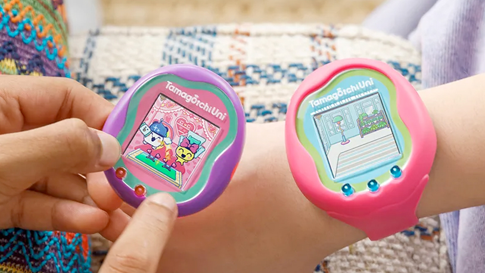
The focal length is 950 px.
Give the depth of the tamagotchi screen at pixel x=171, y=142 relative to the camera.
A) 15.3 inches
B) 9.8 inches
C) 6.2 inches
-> A) 15.3 inches
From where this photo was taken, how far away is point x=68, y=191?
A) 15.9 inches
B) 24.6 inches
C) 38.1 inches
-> A) 15.9 inches
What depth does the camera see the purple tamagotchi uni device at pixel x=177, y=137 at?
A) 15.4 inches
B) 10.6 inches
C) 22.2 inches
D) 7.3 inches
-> A) 15.4 inches
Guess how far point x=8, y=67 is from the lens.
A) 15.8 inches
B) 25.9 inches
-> A) 15.8 inches
